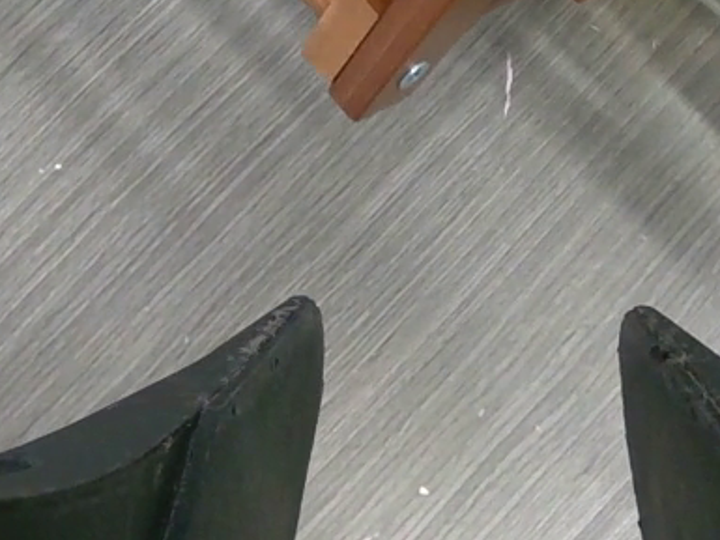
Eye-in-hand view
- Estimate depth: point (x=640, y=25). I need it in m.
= 0.305
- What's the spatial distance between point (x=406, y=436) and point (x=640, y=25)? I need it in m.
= 0.186
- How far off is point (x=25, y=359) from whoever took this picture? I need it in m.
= 0.329
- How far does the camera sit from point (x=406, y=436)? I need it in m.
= 0.314
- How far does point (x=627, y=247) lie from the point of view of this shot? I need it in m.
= 0.305
